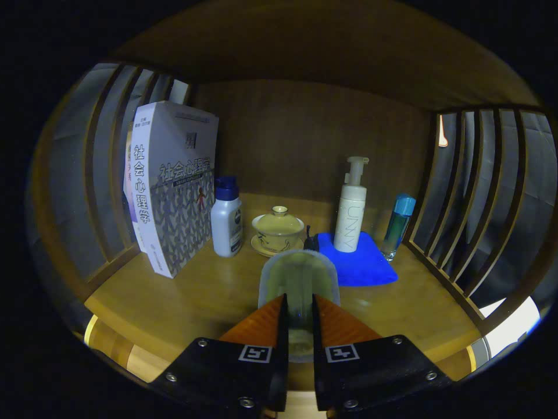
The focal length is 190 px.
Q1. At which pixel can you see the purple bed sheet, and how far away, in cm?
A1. Not in frame.

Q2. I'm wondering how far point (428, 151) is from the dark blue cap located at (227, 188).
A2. Approximately 40.5 cm.

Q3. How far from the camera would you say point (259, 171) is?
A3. Approximately 36.1 cm.

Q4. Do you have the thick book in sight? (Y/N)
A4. Y.

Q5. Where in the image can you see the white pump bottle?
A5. (351, 209)

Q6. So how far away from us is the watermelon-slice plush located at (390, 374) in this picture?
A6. Not in this picture.

